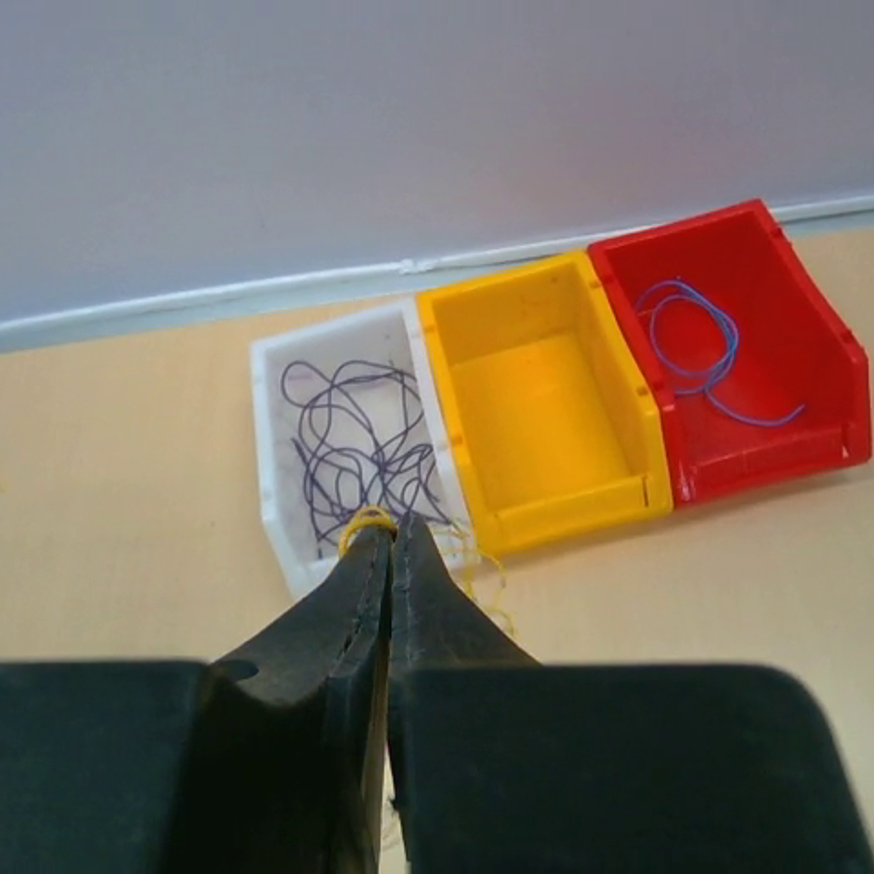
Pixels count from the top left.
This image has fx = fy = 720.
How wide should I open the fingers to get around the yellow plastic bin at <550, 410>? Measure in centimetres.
around 11.8 centimeters

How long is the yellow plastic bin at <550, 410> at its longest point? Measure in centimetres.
around 18.1 centimeters

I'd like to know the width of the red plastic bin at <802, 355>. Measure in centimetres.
around 11.8 centimeters

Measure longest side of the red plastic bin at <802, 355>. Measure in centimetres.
around 18.1 centimeters

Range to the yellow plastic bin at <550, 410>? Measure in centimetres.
around 51.5 centimeters

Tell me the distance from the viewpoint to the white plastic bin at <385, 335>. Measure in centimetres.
around 50.8 centimeters

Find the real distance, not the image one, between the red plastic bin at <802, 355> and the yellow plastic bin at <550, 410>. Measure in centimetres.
around 16.4 centimeters

